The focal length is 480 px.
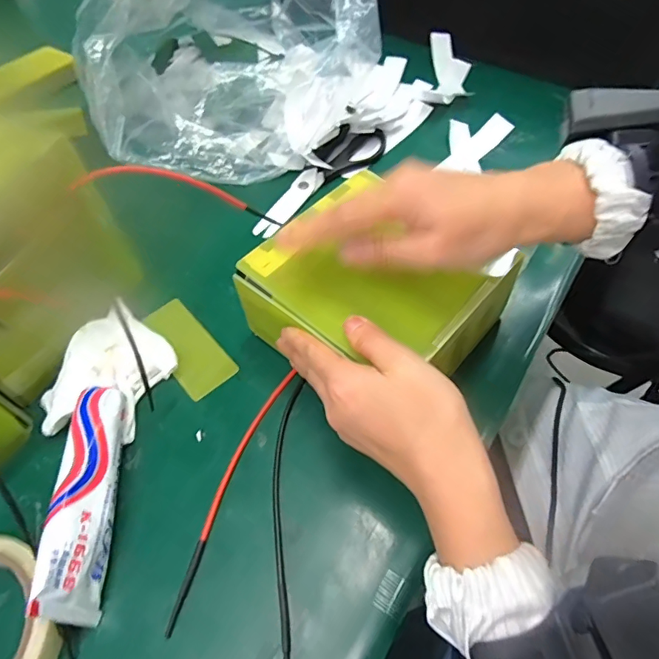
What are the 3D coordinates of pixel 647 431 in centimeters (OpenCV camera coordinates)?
(29.2, 9.3, 43.7)

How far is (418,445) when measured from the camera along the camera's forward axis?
0.772ft

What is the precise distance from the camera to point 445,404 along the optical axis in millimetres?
239

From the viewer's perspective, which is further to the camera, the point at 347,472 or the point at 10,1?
the point at 10,1

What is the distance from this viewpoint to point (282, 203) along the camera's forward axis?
475mm

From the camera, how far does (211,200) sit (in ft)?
1.58

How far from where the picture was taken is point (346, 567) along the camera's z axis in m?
0.28

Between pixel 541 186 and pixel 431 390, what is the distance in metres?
0.12

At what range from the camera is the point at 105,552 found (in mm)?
286

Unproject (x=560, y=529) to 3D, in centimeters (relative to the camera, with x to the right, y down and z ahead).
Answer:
(19.7, 17.0, 41.0)

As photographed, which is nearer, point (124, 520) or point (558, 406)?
point (124, 520)

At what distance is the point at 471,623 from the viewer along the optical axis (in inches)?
8.20

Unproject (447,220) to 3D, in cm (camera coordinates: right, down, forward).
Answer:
(6.1, -5.7, 24.5)

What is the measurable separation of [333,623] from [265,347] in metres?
0.19

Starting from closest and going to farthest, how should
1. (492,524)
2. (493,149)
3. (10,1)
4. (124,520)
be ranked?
(492,524), (124,520), (493,149), (10,1)

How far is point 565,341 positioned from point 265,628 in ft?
1.94

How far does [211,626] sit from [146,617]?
0.04 metres

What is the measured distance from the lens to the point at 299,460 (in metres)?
0.32

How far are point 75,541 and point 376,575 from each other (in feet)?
0.55

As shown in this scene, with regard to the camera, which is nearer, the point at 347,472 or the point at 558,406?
the point at 347,472

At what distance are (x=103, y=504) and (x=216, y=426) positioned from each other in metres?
0.08

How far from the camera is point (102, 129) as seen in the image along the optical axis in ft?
1.50

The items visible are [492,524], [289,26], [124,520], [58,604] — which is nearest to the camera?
[492,524]
